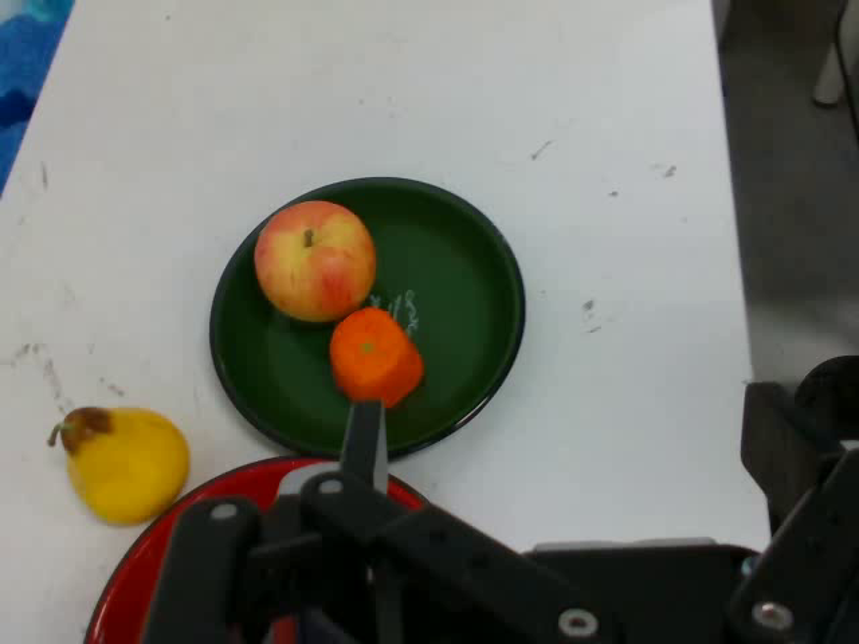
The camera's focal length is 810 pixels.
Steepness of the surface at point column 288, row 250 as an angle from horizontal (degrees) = 2
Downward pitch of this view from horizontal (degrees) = 62
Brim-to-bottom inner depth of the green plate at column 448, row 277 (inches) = 1.2
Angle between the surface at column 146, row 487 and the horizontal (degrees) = 60
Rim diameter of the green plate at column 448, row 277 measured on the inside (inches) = 8.2
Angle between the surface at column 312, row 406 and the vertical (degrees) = 77
